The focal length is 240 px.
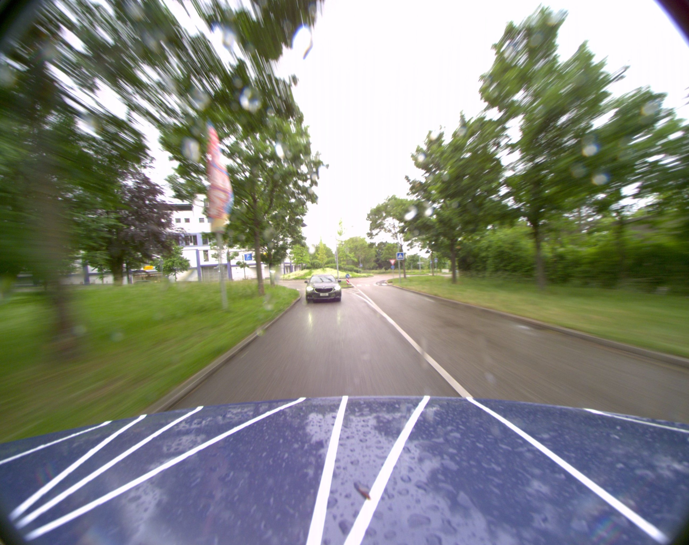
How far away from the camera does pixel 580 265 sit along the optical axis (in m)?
15.9

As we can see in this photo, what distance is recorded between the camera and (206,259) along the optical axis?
62160 mm

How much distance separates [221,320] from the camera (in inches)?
305

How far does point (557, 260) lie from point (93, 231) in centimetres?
3659

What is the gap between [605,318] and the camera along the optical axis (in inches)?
233

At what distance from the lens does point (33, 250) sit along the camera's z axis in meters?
3.17

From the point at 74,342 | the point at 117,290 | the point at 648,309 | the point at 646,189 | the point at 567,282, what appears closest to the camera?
the point at 74,342

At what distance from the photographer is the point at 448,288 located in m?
15.2

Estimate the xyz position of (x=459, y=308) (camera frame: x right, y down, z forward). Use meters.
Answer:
(4.59, 1.36, 9.81)

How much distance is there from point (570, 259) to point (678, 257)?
5.29 meters

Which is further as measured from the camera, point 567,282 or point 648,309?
point 567,282

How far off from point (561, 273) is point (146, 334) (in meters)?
22.8

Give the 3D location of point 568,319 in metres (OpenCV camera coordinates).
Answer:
(5.68, 1.13, 6.17)

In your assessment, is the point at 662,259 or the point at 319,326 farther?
the point at 662,259

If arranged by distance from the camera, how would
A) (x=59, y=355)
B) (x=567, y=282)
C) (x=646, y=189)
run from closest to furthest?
(x=59, y=355), (x=646, y=189), (x=567, y=282)

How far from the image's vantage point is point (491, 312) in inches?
315

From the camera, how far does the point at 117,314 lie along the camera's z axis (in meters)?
7.15

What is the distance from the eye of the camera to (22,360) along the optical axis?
3.88 m

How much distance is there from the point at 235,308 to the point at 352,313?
4583 millimetres

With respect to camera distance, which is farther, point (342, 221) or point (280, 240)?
point (342, 221)

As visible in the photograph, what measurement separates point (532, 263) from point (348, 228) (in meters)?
38.5

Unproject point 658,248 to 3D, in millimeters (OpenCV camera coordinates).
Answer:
(15543, -1310, 12048)

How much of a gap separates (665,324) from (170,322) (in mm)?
11905
